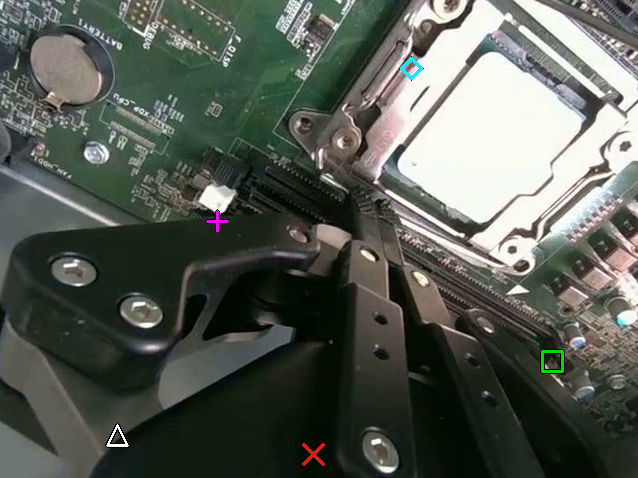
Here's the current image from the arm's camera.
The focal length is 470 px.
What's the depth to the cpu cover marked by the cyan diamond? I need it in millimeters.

128 millimetres

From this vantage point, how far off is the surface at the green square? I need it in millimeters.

180 millimetres

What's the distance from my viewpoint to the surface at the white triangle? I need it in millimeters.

63 millimetres

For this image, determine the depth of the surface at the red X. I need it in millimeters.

66 millimetres

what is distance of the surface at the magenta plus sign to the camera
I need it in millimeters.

101 millimetres

